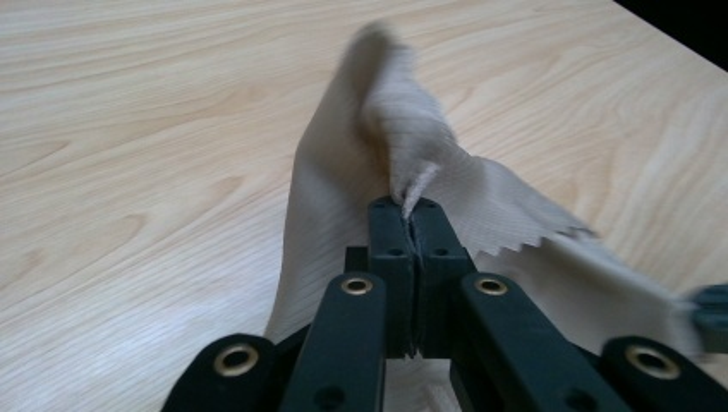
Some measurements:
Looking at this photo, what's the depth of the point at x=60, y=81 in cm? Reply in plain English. The camera is 21.8 centimeters from the point at x=60, y=81.
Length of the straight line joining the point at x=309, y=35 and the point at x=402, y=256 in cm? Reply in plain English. I get 25.5 centimeters.
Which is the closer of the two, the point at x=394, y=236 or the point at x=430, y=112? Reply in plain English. The point at x=394, y=236 sits closer.
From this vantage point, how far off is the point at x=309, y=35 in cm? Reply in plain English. About 28.5 centimeters.
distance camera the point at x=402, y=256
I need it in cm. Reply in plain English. Looks like 7.9 centimeters.
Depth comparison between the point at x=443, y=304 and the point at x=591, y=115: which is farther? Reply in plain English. The farther one is the point at x=591, y=115.
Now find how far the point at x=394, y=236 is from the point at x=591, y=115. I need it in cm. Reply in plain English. About 27.3 centimeters.
